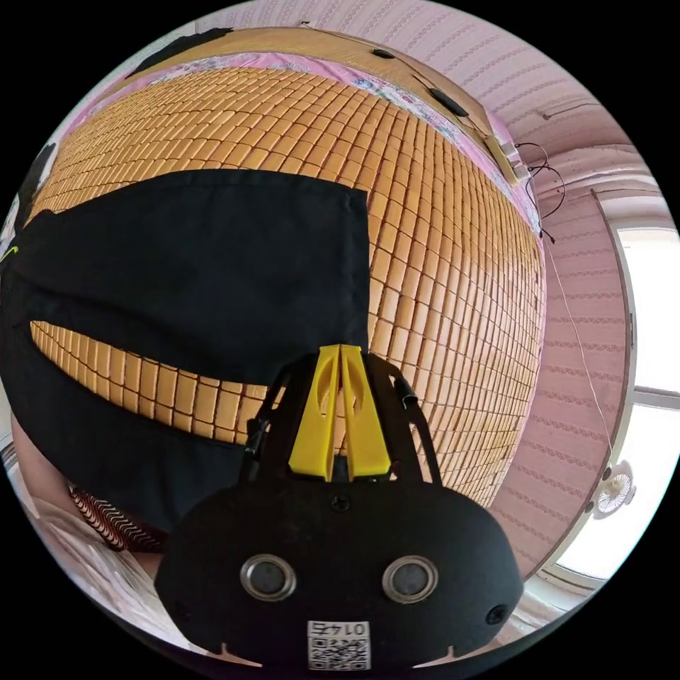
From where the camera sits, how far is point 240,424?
20.0 cm

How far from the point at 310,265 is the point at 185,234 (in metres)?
0.157

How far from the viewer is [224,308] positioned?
0.188 m

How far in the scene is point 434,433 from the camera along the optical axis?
11.69 inches

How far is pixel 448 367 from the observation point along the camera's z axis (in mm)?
294

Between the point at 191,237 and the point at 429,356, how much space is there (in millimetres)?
349

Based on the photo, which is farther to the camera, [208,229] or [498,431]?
[498,431]

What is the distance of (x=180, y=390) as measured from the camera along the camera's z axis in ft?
0.579

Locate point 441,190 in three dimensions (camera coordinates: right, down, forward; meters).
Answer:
(0.188, -0.297, 0.280)

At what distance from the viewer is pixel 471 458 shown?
1.138 ft

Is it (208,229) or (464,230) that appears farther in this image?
(464,230)

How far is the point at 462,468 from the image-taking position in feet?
1.107

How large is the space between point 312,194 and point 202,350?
0.747 feet

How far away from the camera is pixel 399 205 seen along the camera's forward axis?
25.1 centimetres

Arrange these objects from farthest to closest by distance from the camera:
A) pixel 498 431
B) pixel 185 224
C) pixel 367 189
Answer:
pixel 498 431 → pixel 367 189 → pixel 185 224

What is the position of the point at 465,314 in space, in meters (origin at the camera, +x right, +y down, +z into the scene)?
(0.213, -0.059, 0.304)

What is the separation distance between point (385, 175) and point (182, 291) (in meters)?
0.330

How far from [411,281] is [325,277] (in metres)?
0.125

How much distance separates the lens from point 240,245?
18.9 cm

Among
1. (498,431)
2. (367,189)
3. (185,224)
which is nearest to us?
(185,224)

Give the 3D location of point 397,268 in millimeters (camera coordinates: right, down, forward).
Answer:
(75, -110, 255)

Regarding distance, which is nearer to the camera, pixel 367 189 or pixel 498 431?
pixel 367 189

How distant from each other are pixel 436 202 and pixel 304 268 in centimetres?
27.6
